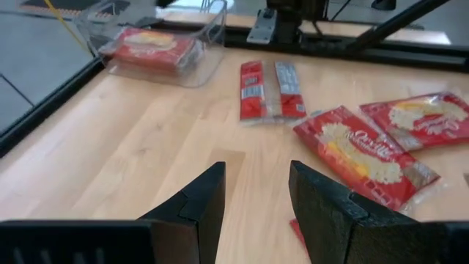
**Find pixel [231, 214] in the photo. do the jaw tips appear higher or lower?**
higher

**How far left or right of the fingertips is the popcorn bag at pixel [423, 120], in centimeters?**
right by 26.5 cm

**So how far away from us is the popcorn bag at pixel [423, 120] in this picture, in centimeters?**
34.6 cm

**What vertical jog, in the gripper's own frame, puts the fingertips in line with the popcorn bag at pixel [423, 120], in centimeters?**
down by 4.4 cm

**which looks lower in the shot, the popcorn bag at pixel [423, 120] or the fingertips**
the fingertips

